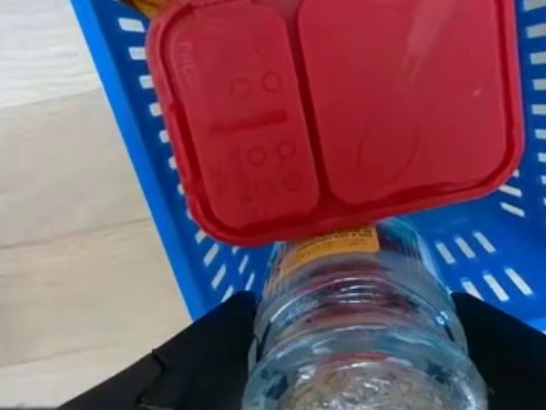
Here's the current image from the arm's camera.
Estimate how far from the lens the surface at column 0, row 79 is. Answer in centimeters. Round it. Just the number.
17
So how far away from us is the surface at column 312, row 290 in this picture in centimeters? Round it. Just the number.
8
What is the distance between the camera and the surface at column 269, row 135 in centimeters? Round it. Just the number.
9
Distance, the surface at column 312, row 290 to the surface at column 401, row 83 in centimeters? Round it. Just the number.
4
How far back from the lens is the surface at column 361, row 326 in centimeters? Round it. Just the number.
7
